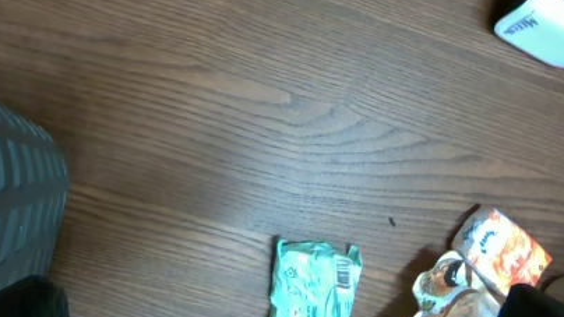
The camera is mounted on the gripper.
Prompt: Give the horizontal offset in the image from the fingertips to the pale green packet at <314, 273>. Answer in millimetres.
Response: Right: 30 millimeters.

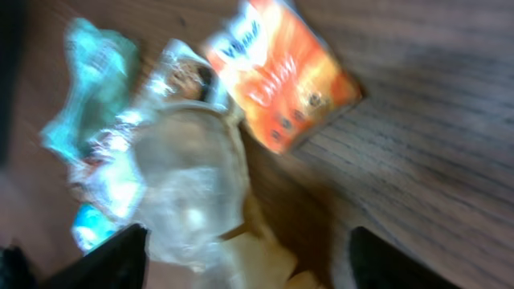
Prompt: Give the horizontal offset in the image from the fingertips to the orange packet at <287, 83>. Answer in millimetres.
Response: Right: 16 millimeters.

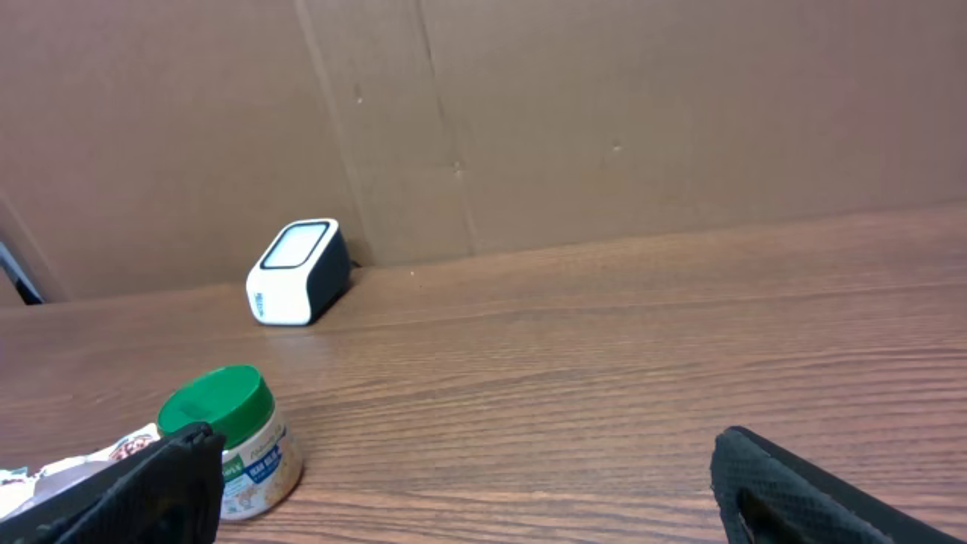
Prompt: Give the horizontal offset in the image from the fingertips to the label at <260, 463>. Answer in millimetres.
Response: Left: 144 millimeters.

